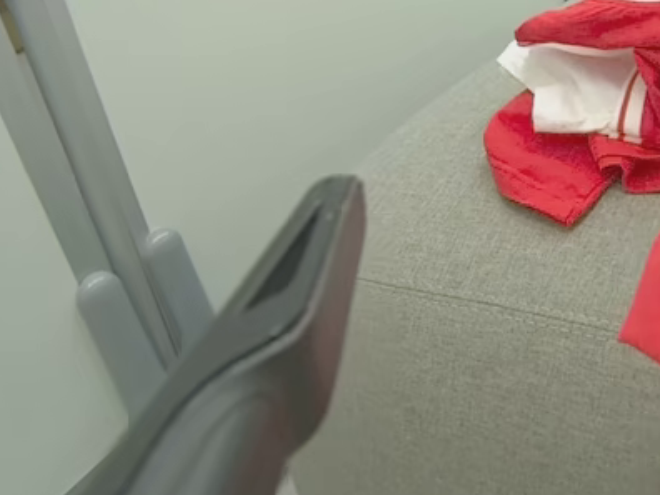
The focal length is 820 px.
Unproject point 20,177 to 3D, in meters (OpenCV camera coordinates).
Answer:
(-0.221, -0.053, 0.655)

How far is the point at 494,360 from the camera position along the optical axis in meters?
0.402

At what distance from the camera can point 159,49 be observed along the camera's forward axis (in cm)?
71.6

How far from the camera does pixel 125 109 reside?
706mm

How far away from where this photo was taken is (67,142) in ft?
2.236

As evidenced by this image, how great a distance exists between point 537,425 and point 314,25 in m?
0.568

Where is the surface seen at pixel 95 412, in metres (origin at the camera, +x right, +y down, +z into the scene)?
(-0.186, 0.134, 0.743)

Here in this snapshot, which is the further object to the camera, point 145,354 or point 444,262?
point 145,354

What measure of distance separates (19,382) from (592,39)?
0.499m

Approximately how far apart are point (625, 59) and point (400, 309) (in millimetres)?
182

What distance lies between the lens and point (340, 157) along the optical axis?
0.919 m

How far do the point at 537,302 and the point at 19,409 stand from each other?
45.0 cm

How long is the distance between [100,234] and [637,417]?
0.488 meters

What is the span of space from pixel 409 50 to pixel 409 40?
0.012 meters

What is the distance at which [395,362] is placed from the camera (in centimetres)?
44.1

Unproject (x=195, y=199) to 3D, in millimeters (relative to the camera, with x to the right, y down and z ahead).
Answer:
(-115, -44, 776)

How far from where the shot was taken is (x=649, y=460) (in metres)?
0.354

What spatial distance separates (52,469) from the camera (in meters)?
0.722

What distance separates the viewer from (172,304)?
0.759 meters
